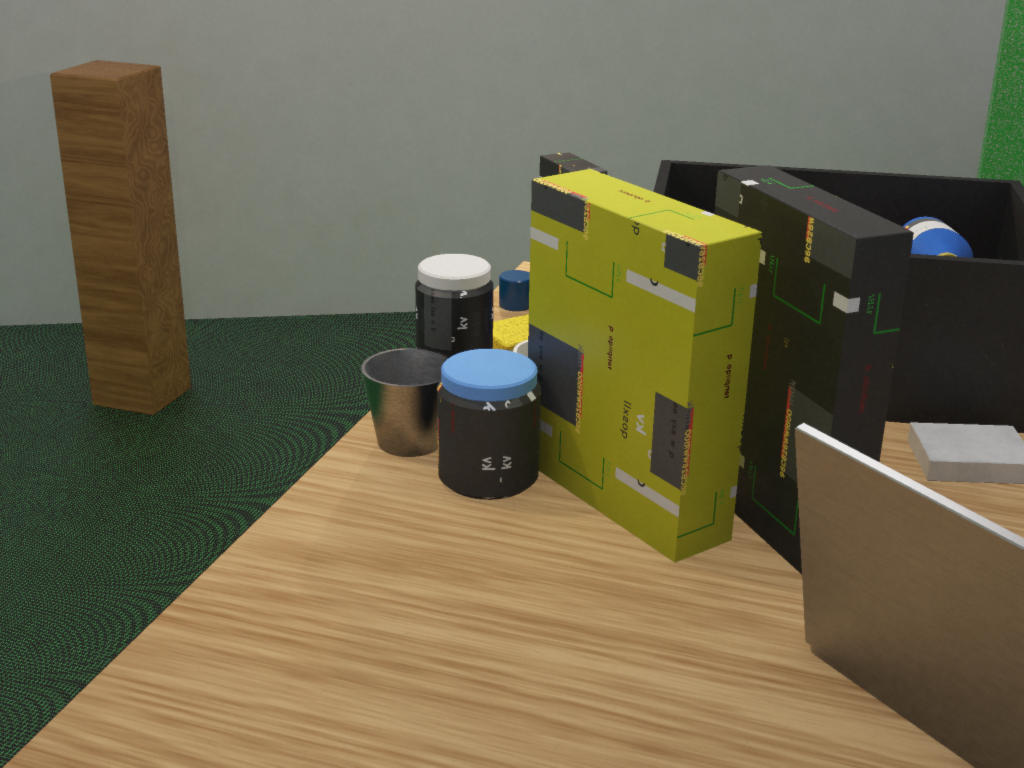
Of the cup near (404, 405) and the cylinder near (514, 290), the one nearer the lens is the cup.
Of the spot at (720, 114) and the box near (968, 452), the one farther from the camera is the spot at (720, 114).
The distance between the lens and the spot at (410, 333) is 13 ft.
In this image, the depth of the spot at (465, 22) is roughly 12 ft.
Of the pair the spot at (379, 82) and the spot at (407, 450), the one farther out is the spot at (379, 82).
